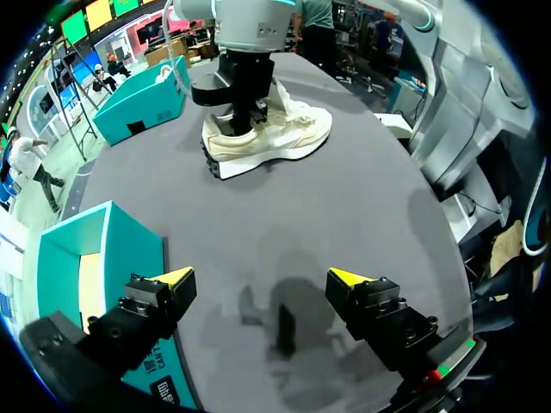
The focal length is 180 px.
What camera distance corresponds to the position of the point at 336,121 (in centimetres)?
43.3

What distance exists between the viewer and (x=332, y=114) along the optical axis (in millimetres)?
450

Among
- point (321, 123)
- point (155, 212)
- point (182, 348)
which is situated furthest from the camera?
point (321, 123)

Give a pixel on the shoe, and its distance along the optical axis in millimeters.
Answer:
[283,134], 316 millimeters

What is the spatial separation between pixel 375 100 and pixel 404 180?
2.486 metres

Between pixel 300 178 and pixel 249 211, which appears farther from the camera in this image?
pixel 300 178

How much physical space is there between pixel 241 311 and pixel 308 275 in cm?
11.4

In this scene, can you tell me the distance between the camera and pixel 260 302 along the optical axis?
23.9cm

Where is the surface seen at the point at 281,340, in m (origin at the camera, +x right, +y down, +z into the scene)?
(0.017, 0.193, 0.210)

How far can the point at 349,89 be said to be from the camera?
2053 mm

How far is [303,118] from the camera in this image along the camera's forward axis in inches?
12.27

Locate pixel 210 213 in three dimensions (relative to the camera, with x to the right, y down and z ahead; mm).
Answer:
(-104, 14, 311)

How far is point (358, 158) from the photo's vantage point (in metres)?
0.367

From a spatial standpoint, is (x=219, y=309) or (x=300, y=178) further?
(x=300, y=178)

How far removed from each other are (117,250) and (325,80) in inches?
31.96

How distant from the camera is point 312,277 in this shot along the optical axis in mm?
255

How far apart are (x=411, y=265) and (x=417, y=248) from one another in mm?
42

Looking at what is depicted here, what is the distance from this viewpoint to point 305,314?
228 mm
